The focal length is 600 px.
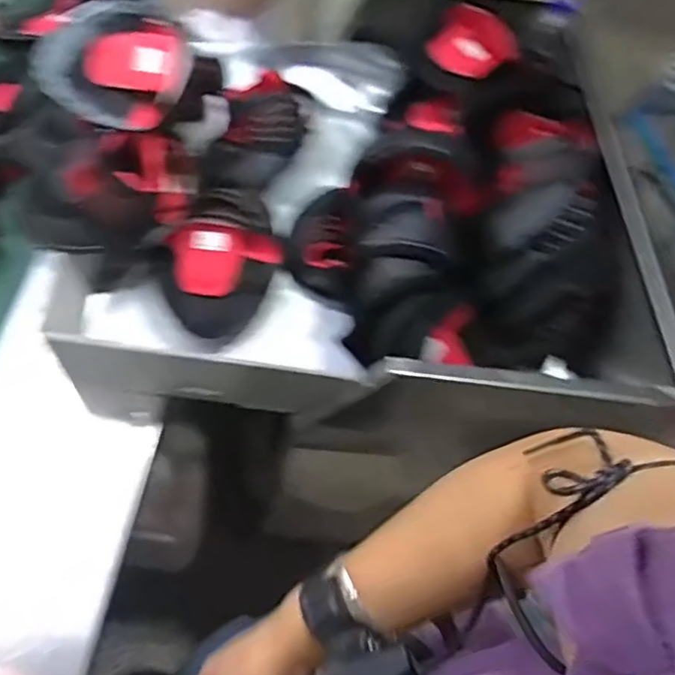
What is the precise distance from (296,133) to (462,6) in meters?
0.329

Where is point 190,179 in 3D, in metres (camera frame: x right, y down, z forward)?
(-0.215, -0.228, 0.829)

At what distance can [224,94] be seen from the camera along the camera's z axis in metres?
1.014

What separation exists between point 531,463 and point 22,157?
733mm

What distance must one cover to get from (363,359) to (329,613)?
1.249 ft

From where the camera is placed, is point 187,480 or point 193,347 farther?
point 187,480

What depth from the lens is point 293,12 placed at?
1.248 metres

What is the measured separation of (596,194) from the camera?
31.69 inches

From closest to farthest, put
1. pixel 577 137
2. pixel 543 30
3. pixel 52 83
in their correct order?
pixel 52 83 → pixel 577 137 → pixel 543 30

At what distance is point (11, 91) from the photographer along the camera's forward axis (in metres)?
0.922

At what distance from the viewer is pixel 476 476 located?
41.8 centimetres

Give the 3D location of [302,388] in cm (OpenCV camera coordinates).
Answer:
(-4.7, 5.9, 70.8)

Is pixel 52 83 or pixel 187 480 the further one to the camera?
pixel 187 480

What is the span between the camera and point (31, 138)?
0.752m

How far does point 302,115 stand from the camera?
98.8 centimetres

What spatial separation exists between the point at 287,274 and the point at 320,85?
42.9cm

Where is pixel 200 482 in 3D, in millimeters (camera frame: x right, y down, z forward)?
(-247, 254, 1040)

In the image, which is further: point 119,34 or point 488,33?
point 488,33

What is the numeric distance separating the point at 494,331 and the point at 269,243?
1.051 ft

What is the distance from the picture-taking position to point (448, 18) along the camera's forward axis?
0.995 meters

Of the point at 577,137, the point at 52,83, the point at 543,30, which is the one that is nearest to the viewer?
the point at 52,83

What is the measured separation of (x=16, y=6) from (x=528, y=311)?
3.833ft

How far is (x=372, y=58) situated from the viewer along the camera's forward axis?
1029 mm
